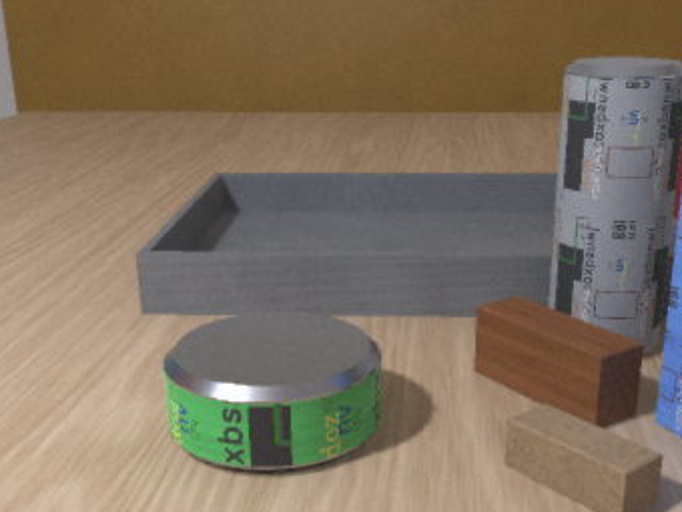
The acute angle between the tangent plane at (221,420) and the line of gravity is 0°.
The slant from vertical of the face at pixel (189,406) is 0°.
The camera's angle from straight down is 73°.
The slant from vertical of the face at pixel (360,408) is 0°.
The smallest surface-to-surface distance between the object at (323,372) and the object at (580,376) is 5.8 cm.
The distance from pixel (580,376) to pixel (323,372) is 10.5 cm.
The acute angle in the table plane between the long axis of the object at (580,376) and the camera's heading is 33°.
